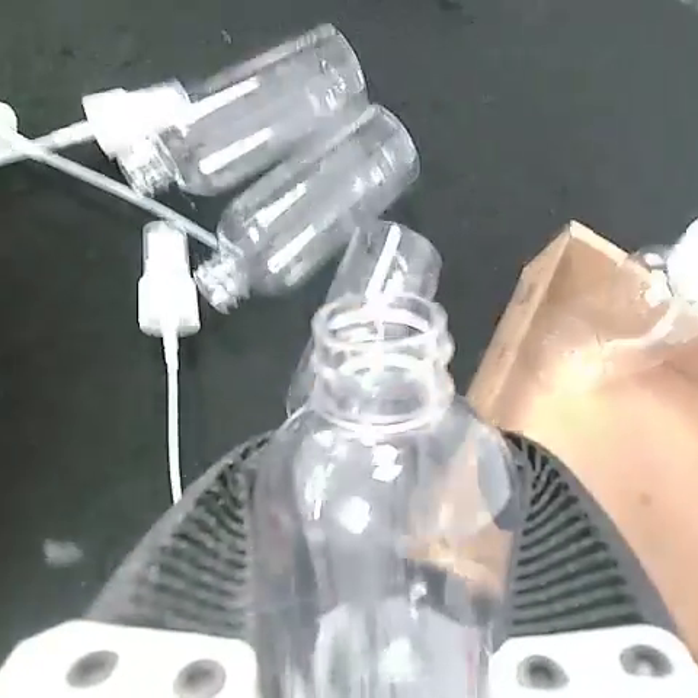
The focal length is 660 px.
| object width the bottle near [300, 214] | 4.5 centimetres |
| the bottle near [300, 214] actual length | 12.4 centimetres |
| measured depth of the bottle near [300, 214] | 28.7 centimetres |
